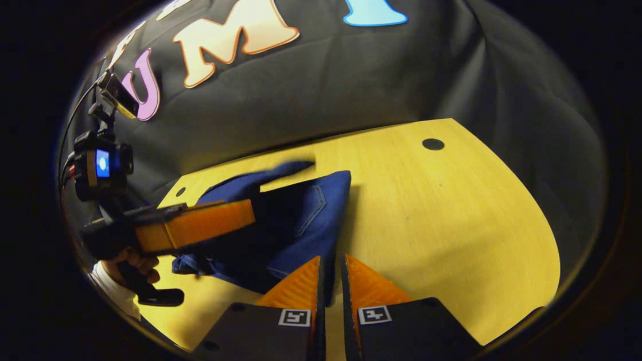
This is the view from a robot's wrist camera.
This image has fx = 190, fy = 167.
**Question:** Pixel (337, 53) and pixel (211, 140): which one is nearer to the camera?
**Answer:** Closer: pixel (337, 53)

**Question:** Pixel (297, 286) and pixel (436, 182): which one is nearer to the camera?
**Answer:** Closer: pixel (297, 286)

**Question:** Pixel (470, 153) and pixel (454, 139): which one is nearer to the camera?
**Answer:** Closer: pixel (470, 153)

